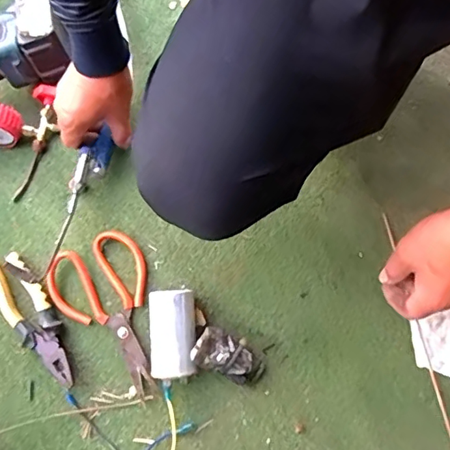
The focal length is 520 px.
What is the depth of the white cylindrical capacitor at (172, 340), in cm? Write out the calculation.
Edge pixels: (170, 290), (173, 379)
True size ≈ 10.0 cm
Size in pixels = √((173 − 170)² + (379 − 290)²) = 89 px
Distance from the camera = focal length × true size / size in pixels = 520 × 10.0 / 89 = 58.4 cm
